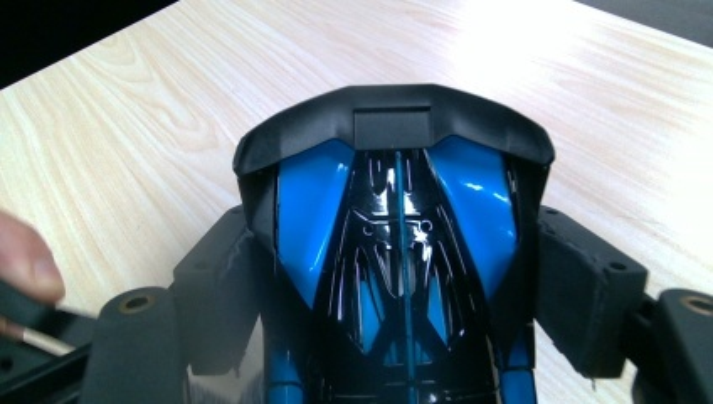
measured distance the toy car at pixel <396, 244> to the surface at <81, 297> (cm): 25
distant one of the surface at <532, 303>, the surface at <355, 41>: surface at <355, 41>
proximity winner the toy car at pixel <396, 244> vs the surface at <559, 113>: toy car at pixel <396, 244>
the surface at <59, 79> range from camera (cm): 37
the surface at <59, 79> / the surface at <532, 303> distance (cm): 47
